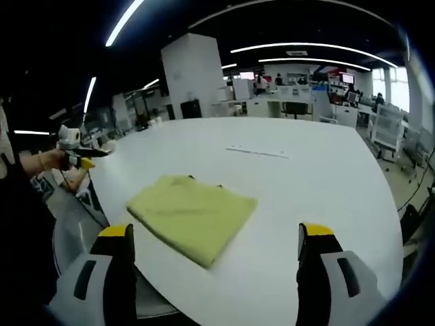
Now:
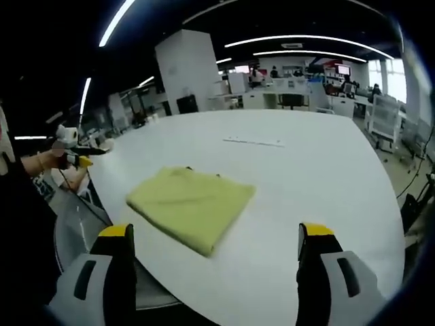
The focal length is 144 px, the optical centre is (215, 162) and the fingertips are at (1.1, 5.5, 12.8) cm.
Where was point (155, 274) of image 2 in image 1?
[155, 283]
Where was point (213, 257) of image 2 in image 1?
[213, 269]
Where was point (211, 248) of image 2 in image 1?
[212, 260]
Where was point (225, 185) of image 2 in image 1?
[228, 196]
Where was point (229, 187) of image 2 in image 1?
[231, 198]
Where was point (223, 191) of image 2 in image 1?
[225, 203]
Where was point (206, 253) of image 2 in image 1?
[206, 265]
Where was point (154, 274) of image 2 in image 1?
[154, 284]
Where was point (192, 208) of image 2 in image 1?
[193, 219]
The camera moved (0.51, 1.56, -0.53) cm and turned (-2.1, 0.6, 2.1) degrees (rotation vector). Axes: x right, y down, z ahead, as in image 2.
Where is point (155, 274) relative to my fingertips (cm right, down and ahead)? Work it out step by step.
Match in image 1: (155, 283)
Lens distortion: too large to triangulate
Depth by eye ~ 20.3 cm
Right of the camera ~ -11.8 cm
Down from the camera ~ 22.0 cm
From the fingertips = (right, down, depth) - fingertips = (-11.8, 22.0, 20.3) - (1.1, 5.5, 12.8) = (-12.9, 16.5, 7.5) cm
Between the fingers? no
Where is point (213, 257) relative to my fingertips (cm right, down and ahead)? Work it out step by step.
Match in image 1: (213, 269)
Lens distortion: too large to triangulate
Depth by eye ~ 22.8 cm
Right of the camera ~ -0.4 cm
Down from the camera ~ 17.7 cm
From the fingertips = (right, down, depth) - fingertips = (-0.4, 17.7, 22.8) - (1.1, 5.5, 12.8) = (-1.5, 12.2, 10.0) cm
Between the fingers? no
